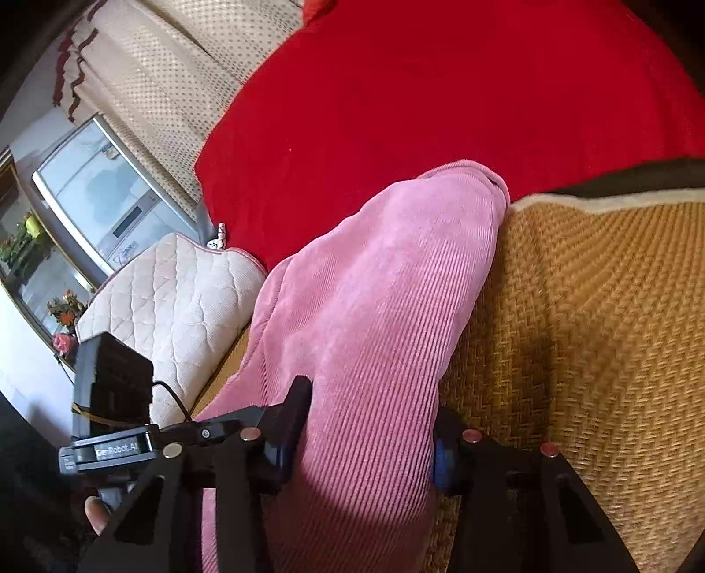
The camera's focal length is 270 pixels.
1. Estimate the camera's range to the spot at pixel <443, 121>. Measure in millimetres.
278 millimetres
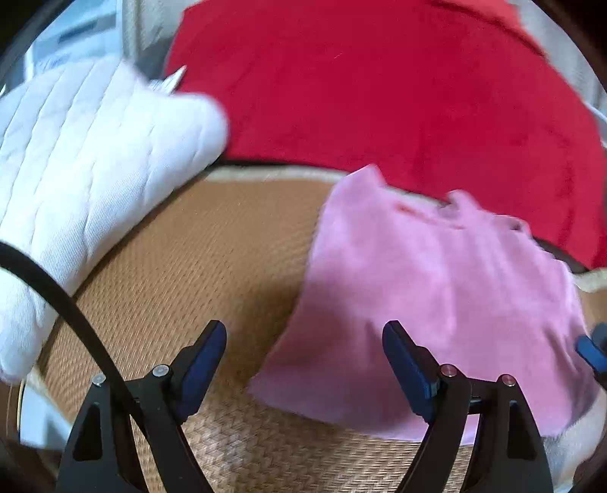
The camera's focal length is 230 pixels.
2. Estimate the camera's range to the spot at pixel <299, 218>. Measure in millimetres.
330 millimetres
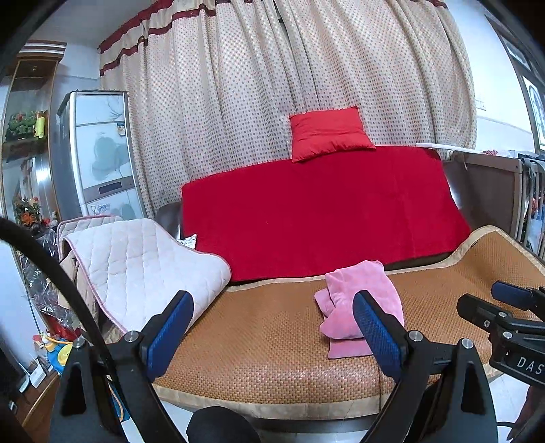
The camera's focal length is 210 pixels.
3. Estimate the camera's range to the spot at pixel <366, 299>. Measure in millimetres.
101 millimetres
